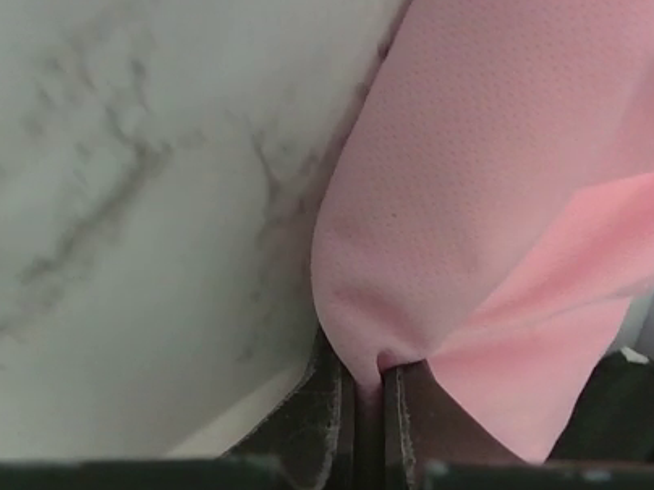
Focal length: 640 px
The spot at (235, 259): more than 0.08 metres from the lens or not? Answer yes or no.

Yes

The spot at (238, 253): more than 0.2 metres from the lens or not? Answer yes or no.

No

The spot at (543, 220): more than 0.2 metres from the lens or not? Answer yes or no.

No

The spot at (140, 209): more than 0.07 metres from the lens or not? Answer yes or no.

Yes

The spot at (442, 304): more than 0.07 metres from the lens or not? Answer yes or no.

Yes

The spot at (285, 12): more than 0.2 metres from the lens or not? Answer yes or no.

No

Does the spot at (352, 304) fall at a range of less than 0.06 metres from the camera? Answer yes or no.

No

